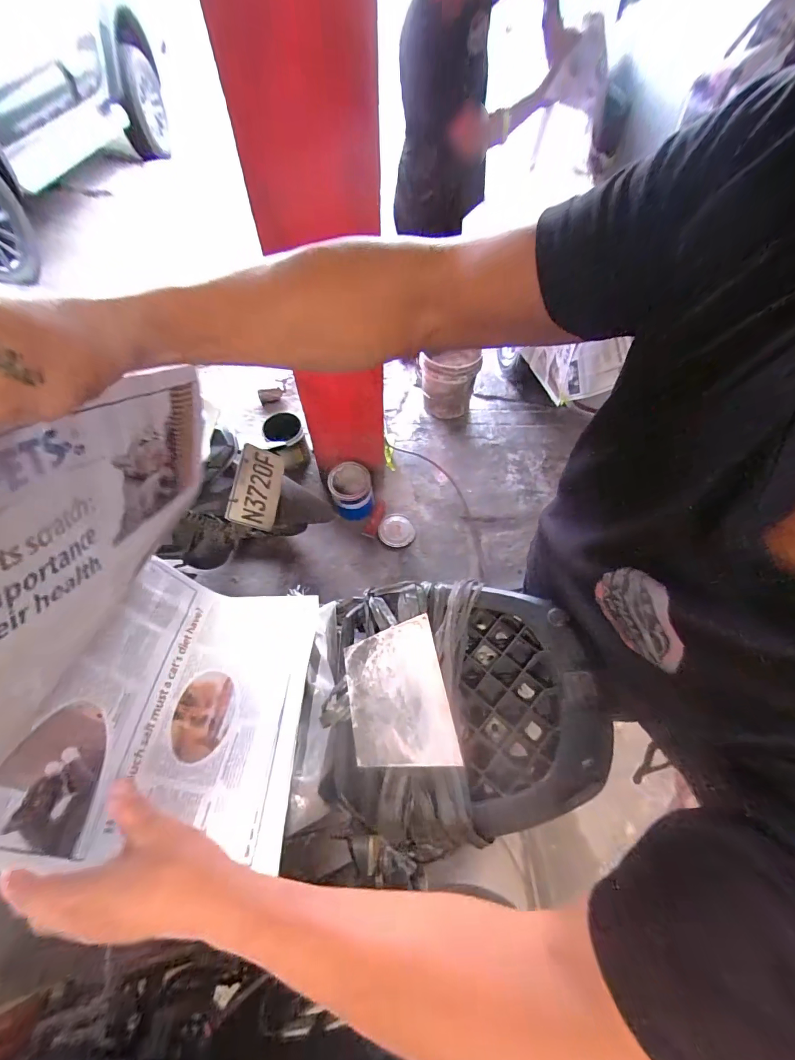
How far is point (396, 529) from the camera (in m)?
1.598
